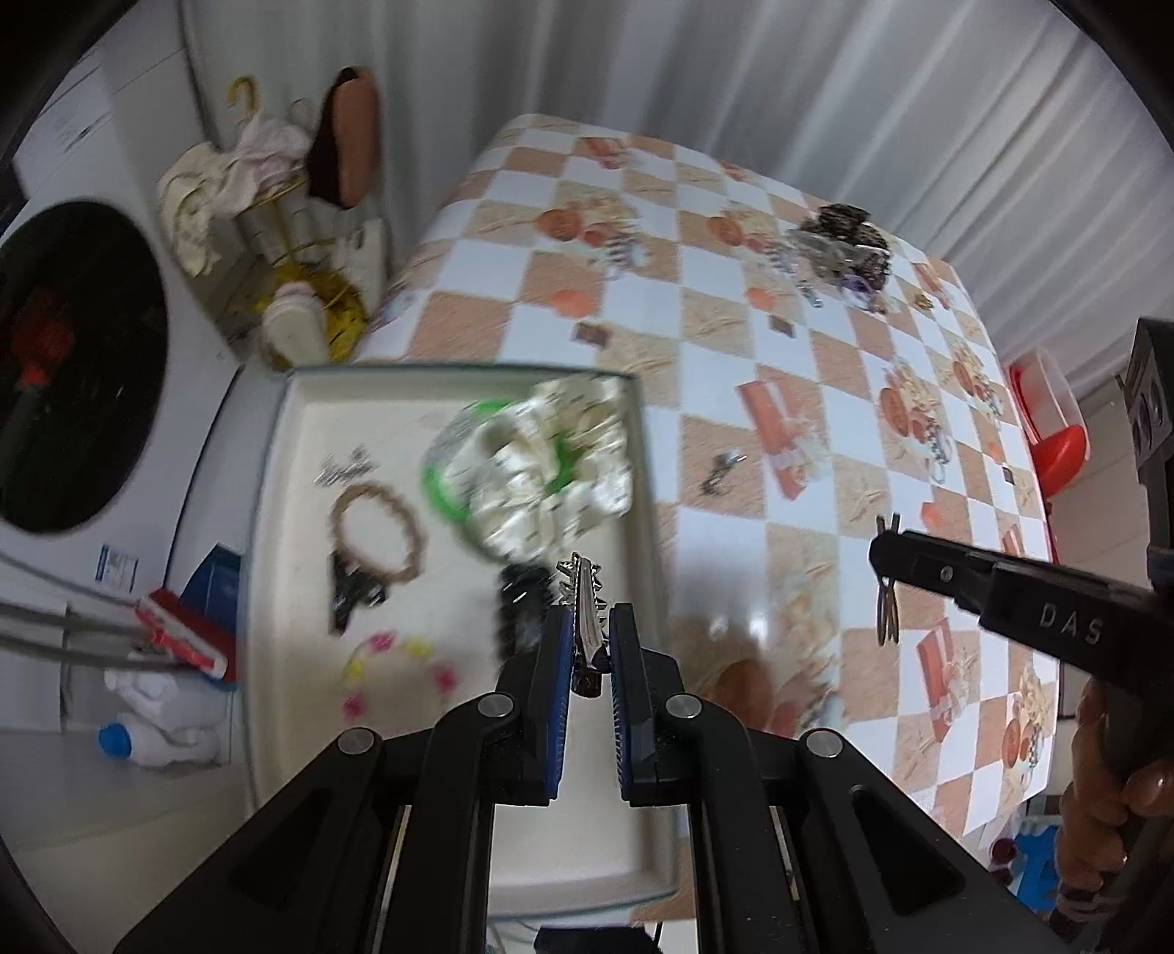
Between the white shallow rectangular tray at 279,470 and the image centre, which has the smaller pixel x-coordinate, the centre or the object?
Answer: the object
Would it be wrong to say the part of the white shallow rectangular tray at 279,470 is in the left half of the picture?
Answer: no
